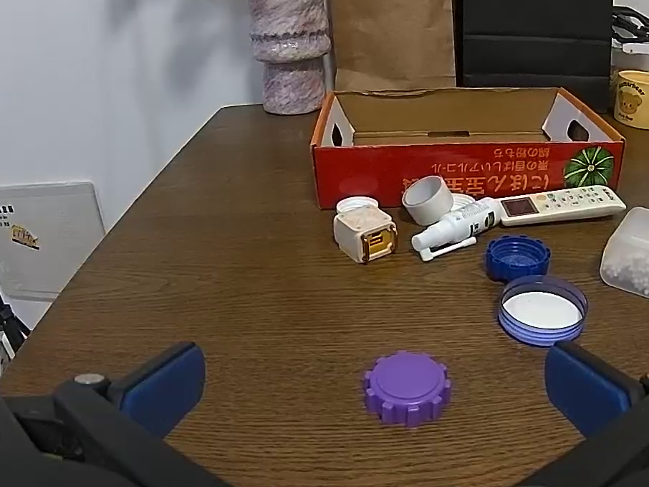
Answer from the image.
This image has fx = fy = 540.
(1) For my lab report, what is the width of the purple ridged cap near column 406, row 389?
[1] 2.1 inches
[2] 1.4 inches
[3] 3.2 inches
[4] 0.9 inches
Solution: 1
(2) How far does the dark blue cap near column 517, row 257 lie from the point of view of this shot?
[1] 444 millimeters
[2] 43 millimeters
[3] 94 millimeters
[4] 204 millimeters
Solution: 1
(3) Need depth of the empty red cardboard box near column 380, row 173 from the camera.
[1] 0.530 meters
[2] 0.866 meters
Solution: 1
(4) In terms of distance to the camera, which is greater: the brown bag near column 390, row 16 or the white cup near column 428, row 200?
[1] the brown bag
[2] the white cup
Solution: 1
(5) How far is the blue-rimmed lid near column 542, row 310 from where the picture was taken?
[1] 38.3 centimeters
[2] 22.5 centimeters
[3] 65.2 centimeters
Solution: 1
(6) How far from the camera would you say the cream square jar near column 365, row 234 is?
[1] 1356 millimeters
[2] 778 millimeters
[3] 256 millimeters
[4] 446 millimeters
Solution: 4
